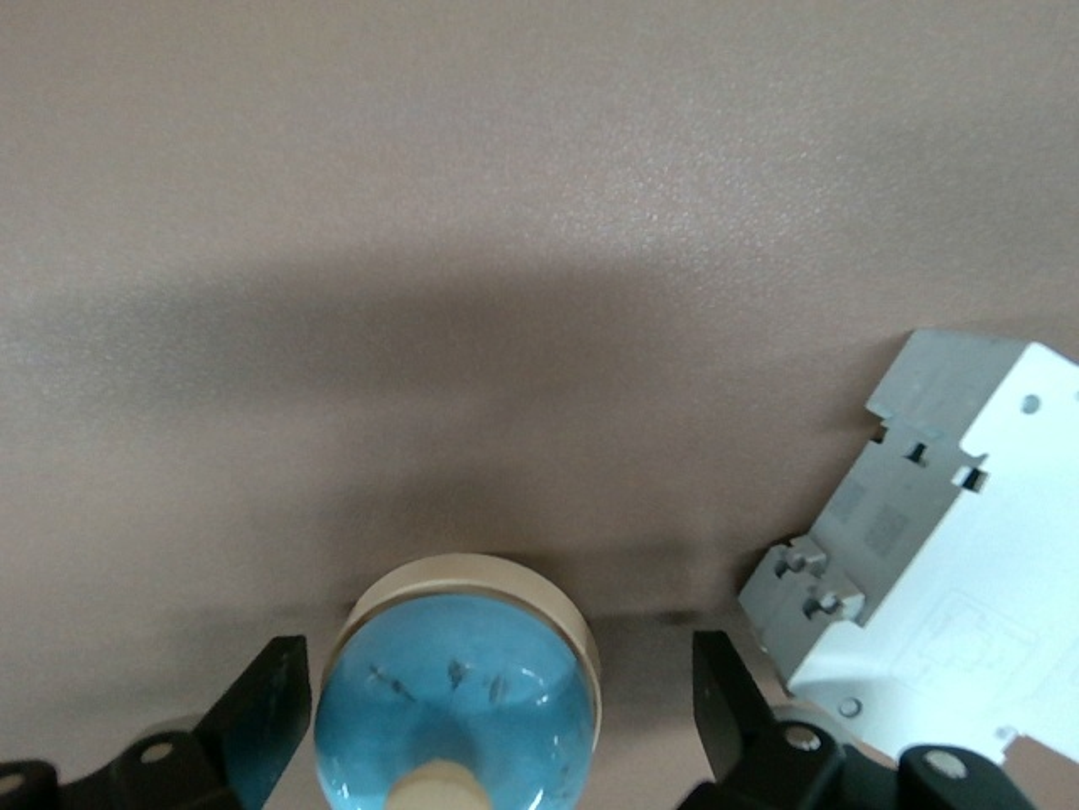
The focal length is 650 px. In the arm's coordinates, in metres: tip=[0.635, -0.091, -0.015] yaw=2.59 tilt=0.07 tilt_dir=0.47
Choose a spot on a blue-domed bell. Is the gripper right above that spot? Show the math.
Blue-domed bell: at (459, 709)
Where the gripper would land: (500, 645)
Gap right in the picture: about -0.003 m
Gap up in the picture: about 0.012 m (as if seen from straight overhead; perspective puts the point's pixel below the landing spot)
Picture right, in the arm's axes = (cos(yaw), sin(yaw)) = (cos(2.59), sin(2.59)) = (-0.852, 0.524)
Picture up, in the arm's axes = (-sin(yaw), cos(yaw)) = (-0.524, -0.852)
Move = gap right * picture right + gap up * picture up = -0.003 * (-0.852, 0.524) + 0.012 * (-0.524, -0.852) = (-0.004, -0.012) m
New position = tip + move = (0.635, -0.091) + (-0.004, -0.012) = (0.631, -0.103) m
Distance to move = sqrt((-0.004)^2 + (-0.012)^2) = 0.013 m
Lined up (within 0.02 m)? 0.013 < 0.02, so yes
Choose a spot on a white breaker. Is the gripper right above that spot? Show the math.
White breaker: at (943, 540)
Where the gripper would land: (500, 645)
Gap right in the picture: about 0.082 m
Gap up in the picture: about 0.044 m
Picture right, in the arm's axes = (cos(yaw), sin(yaw)) = (cos(2.59), sin(2.59)) = (-0.852, 0.524)
Picture up, in the arm's axes = (-sin(yaw), cos(yaw)) = (-0.524, -0.852)
Move = gap right * picture right + gap up * picture up = 0.082 * (-0.852, 0.524) + 0.044 * (-0.524, -0.852) = (-0.093, 0.005) m
New position = tip + move = (0.635, -0.091) + (-0.093, 0.005) = (0.542, -0.086) m
Distance to move = sqrt((-0.093)^2 + 0.005^2) = 0.093 m
Lined up (within 0.02 m)? 0.093 >= 0.02, so no
